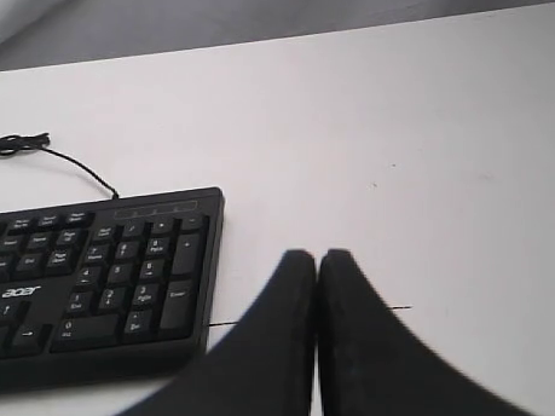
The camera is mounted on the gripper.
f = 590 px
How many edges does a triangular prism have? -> Nine edges
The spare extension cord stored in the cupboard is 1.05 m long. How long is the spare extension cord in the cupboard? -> 1.05 m
What's the camera depth reading for point 188,397? [metres] Roughly is fine. -> 0.07
Assess if point 477,30 is at a larger distance from the camera than the keyboard near 67,284. Answer yes or no. -> Yes
what is distance between point 171,171 and point 177,231
[metres] Roughly is fine. -> 0.11
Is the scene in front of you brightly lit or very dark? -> Brightly lit
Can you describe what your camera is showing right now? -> A black keyboard with a cable sits at the left of a plain white surface, with my dark gripper reaching in from the bottom of the view.
